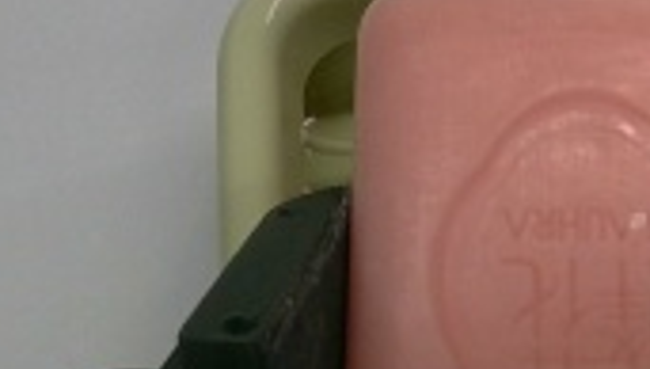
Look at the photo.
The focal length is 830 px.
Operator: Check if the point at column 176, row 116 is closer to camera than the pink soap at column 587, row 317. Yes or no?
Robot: no
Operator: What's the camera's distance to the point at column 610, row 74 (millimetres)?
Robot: It's roughly 82 millimetres from the lens.
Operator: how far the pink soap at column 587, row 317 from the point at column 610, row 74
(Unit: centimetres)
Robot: Close to 2.5 centimetres.
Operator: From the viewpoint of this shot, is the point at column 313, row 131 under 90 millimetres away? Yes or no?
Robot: no
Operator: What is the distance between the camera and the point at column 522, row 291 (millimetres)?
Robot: Estimated at 79 millimetres.
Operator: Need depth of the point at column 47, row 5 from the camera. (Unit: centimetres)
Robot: Around 17.0 centimetres.
